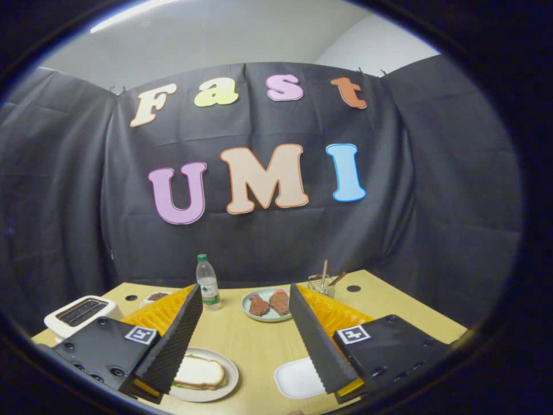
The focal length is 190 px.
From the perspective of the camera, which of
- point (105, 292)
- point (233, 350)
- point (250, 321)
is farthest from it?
point (105, 292)

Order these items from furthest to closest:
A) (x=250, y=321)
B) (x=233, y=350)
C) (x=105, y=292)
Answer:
(x=105, y=292), (x=250, y=321), (x=233, y=350)

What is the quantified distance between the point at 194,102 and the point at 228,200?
2.016ft

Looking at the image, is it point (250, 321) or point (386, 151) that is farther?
point (386, 151)

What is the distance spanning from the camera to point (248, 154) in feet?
2.575

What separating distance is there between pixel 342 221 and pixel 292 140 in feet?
1.548

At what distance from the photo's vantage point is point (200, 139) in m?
0.763

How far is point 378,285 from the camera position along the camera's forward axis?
0.641 m

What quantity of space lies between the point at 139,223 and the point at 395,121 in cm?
146.2

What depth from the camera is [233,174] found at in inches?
30.75

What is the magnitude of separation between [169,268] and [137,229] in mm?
274

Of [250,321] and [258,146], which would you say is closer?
[250,321]

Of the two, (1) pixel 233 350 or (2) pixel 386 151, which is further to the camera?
(2) pixel 386 151

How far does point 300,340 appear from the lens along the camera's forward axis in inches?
14.38

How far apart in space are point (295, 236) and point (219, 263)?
37.0 cm

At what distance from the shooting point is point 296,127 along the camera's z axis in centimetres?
79.9

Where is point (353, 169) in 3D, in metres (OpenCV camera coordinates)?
(0.369, -0.204, 0.827)

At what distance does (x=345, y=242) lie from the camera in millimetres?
823

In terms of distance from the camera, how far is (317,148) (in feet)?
2.660

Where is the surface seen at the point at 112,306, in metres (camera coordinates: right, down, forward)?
(-0.342, 0.244, 0.228)

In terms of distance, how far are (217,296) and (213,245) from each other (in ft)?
0.982

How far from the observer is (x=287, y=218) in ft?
2.654

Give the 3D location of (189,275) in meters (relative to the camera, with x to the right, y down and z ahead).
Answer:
(-0.404, 0.372, 0.773)
